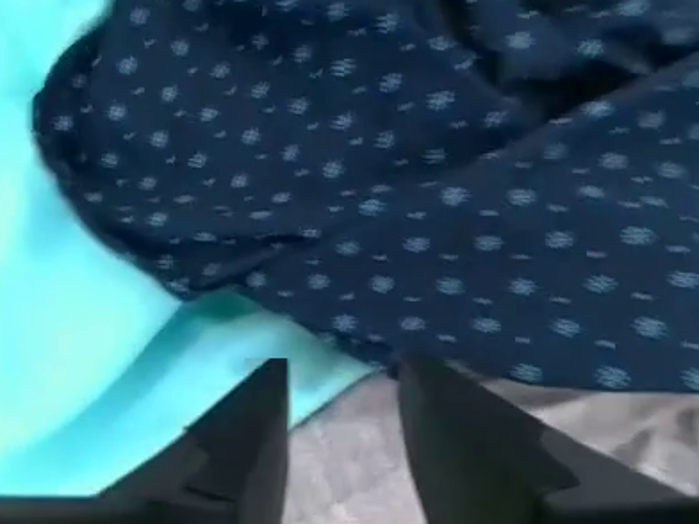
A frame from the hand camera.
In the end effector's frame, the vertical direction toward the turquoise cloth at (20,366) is down.
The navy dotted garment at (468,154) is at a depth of 15.5 cm.
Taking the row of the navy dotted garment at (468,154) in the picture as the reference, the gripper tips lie below it.
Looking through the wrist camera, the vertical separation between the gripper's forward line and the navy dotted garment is 3.6 cm up.
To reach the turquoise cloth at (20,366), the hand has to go left.
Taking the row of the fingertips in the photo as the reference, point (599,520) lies below it.
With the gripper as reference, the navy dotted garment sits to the right.
